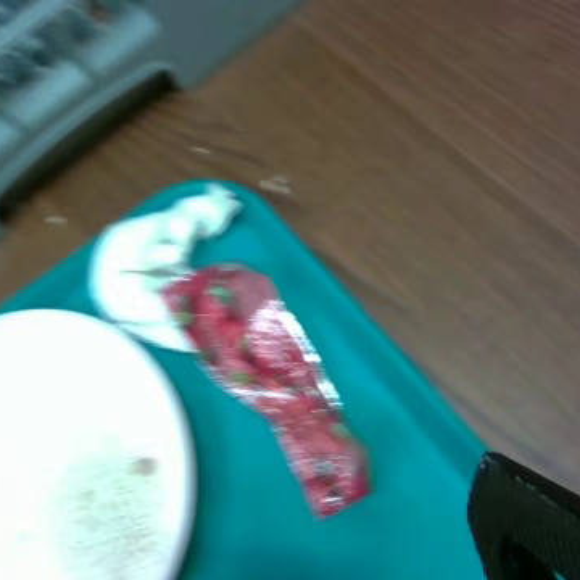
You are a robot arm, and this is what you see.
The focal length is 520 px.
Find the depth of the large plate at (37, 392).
About 29.6 cm.
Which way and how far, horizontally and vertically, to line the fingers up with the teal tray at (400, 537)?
Right 8.5 cm, down 13.6 cm.
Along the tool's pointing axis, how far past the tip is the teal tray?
About 10.1 cm.
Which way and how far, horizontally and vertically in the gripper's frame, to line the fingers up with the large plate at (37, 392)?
Left 10.3 cm, down 10.5 cm.
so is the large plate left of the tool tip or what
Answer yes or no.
Yes.
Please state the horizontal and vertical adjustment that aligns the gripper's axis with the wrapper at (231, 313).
Right 0.6 cm, down 5.2 cm.
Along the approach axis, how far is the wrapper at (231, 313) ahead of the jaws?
About 16.6 cm.
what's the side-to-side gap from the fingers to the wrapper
Right 0.6 cm.
